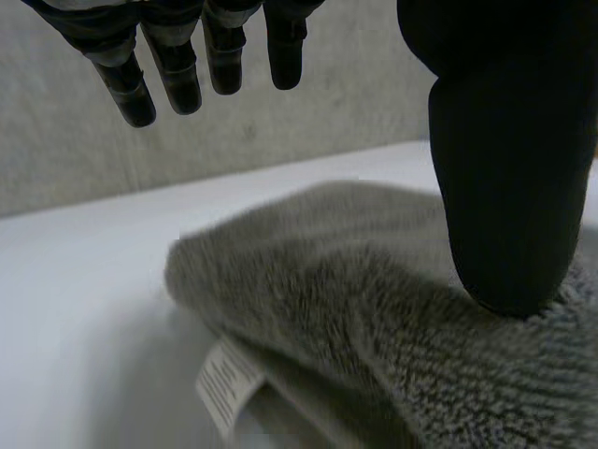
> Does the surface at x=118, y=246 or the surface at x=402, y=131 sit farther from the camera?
surface at x=402, y=131
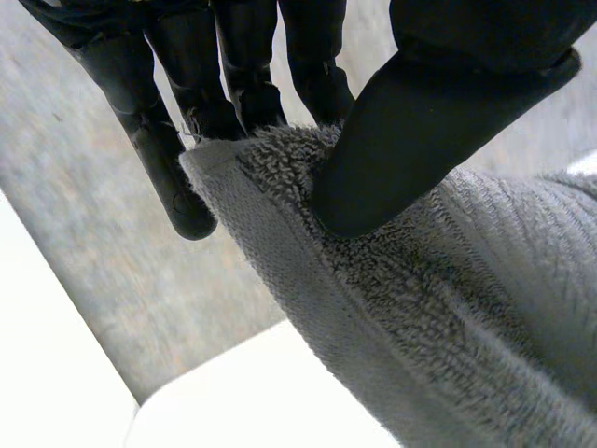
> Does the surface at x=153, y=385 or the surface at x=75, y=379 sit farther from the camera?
surface at x=153, y=385
